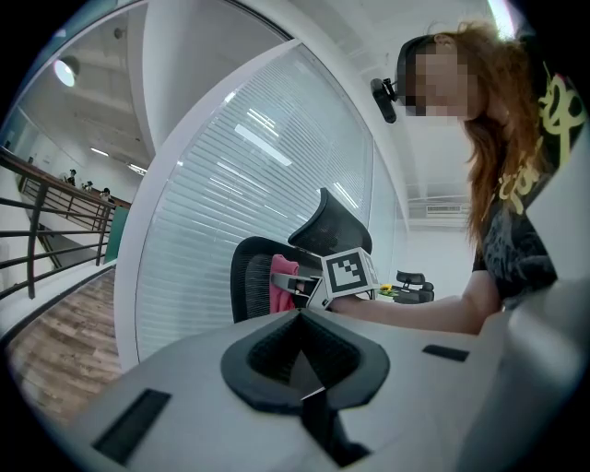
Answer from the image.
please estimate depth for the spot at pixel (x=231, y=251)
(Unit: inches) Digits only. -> 13.8
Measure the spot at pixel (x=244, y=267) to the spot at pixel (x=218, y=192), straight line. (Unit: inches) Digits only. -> 8.2
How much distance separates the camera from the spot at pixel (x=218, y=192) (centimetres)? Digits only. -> 32.4
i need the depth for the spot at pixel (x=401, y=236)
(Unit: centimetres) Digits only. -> 243.2
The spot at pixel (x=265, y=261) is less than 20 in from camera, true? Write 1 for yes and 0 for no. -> 1
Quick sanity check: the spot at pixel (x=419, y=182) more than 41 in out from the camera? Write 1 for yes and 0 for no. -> 1
